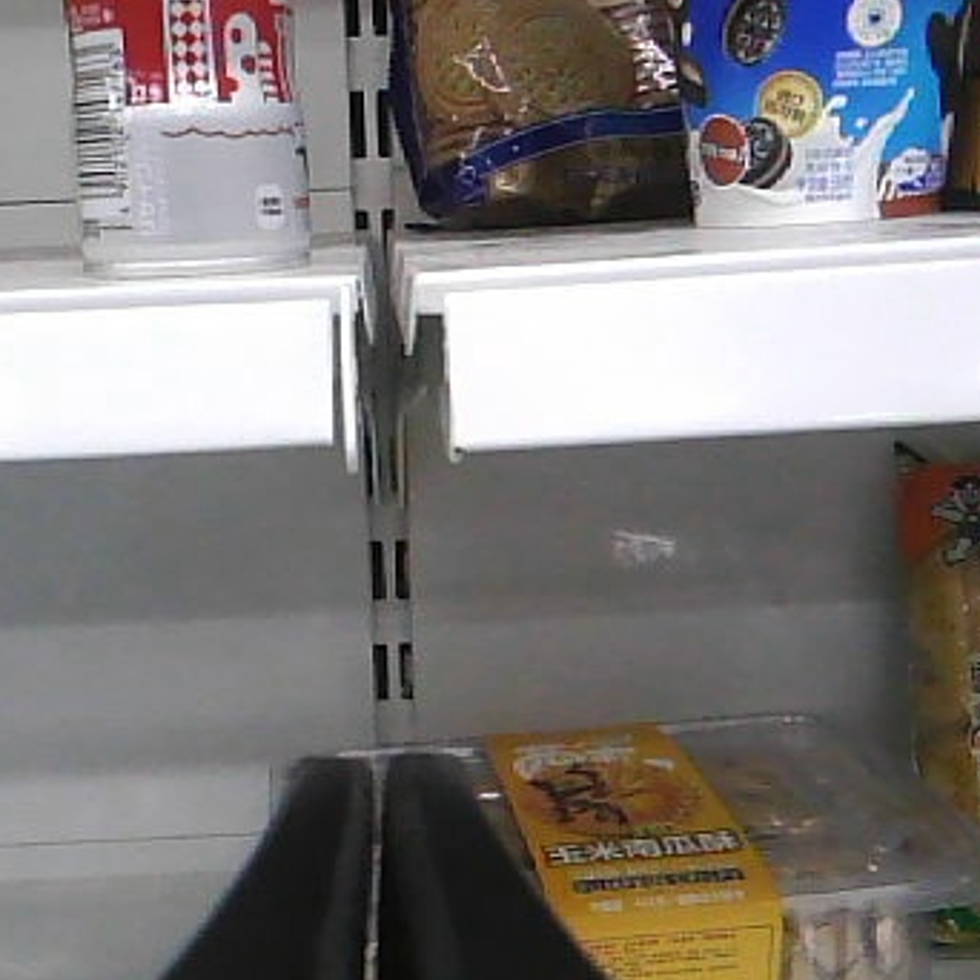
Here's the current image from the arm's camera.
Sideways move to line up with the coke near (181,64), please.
left 41 mm
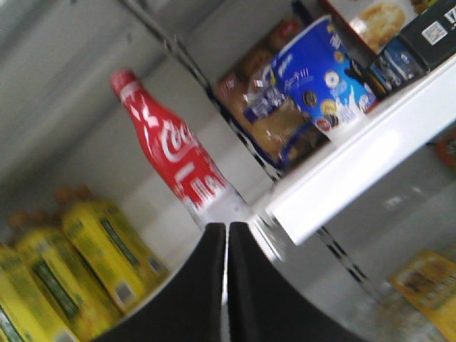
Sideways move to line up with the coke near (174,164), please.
left 50 mm
